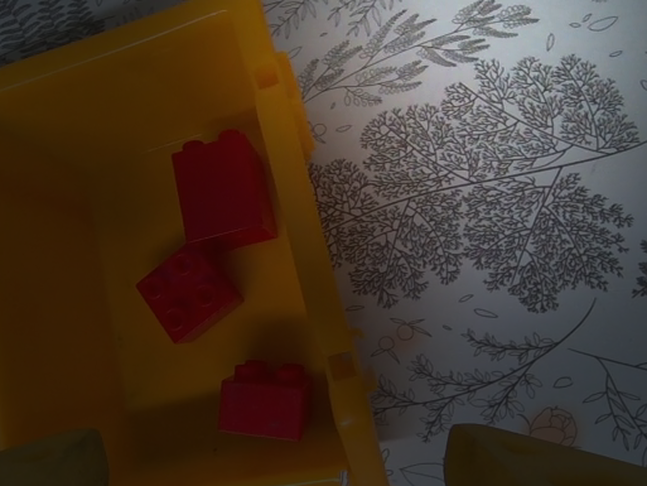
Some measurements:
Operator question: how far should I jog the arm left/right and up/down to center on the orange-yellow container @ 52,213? 9 centimeters left, then 0 centimeters up.
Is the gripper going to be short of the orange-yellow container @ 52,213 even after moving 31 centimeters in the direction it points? No.
